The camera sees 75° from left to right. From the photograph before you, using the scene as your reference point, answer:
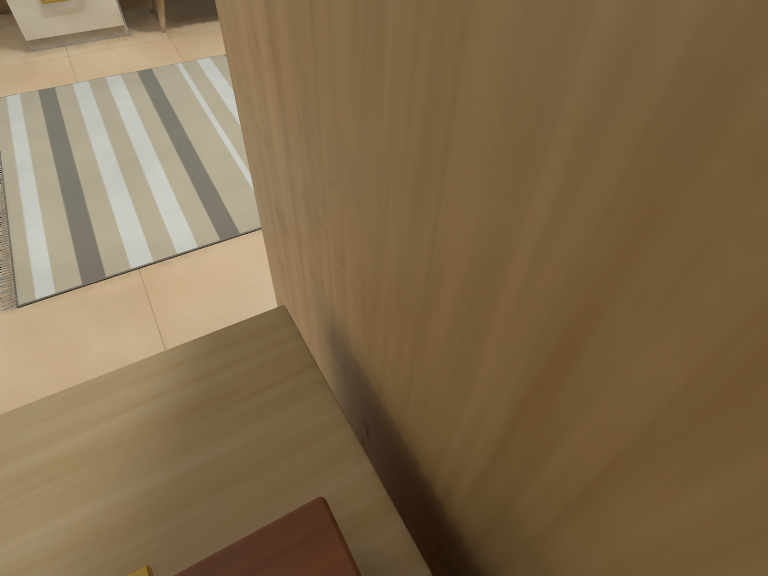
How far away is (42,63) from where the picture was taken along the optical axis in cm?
219.3

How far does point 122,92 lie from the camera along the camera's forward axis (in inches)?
80.54

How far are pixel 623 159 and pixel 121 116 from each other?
2.204 m

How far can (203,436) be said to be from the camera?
13.39 inches

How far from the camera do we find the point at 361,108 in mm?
221

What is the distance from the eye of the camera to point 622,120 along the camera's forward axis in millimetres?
108

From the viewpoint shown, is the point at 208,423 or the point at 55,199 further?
the point at 55,199

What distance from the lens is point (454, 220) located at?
185 mm

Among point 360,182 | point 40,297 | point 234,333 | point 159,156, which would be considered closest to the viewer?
point 360,182

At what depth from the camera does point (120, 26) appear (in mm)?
2361

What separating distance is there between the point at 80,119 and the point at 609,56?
225.0cm

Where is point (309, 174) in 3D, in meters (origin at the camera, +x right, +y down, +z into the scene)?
(-0.049, -0.074, 0.325)

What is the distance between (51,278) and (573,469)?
1.566 meters

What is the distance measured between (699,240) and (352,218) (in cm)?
20.0

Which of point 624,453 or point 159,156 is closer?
point 624,453

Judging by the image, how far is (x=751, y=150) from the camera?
0.088m

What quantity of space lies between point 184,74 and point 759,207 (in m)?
2.451

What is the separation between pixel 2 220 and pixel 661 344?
1897 mm

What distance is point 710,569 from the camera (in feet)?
0.434

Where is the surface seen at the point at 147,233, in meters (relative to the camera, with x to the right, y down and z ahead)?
(-0.719, -0.166, 1.512)

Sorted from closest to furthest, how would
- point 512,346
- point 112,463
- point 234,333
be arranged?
point 512,346 → point 112,463 → point 234,333

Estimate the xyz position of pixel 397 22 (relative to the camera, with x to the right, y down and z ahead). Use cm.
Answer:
(0.5, -9.2, 17.1)

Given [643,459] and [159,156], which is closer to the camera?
[643,459]
